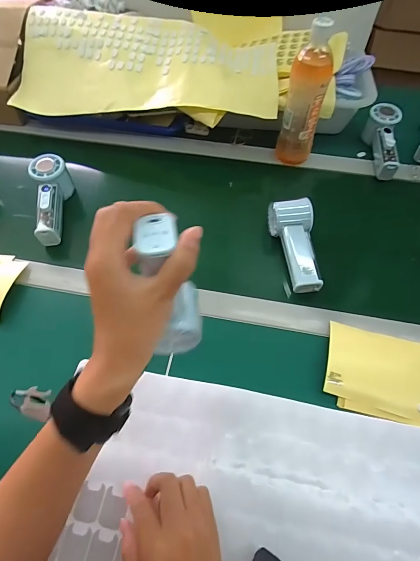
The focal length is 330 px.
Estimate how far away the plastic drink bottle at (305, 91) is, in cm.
54.7
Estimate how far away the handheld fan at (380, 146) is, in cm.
62.7
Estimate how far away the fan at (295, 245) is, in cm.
50.3
